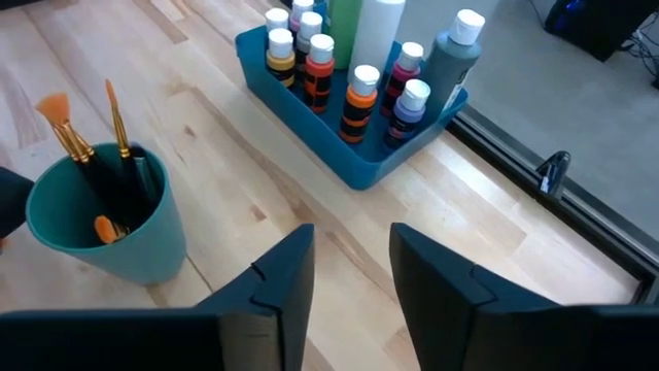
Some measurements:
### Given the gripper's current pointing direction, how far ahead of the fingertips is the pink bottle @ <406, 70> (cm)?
32.7 cm.

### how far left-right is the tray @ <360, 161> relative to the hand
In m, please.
Probably 0.022 m to the right.

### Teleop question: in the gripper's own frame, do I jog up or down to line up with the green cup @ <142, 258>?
To aim directly at the green cup @ <142, 258>, the end effector must shift, in its own frame, down.

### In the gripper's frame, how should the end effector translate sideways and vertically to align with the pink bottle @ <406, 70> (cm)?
It's 8.2 cm to the right and 4.1 cm up in the gripper's frame.

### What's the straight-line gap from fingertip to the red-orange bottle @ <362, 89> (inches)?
That's about 11.0 in.

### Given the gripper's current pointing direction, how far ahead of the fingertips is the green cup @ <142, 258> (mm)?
Close to 112 mm.

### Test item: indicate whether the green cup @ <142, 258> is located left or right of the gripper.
From what I can see, left.

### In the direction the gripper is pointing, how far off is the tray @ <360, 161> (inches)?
It's 9.0 in.

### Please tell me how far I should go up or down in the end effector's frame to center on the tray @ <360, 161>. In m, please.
The TCP, moving up or down in the tool frame to center on the tray @ <360, 161>, needs to go 0.042 m down.

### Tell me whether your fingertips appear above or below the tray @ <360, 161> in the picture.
The fingertips appear below the tray @ <360, 161> in the picture.

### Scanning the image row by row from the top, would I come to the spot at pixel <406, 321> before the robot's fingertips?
No.

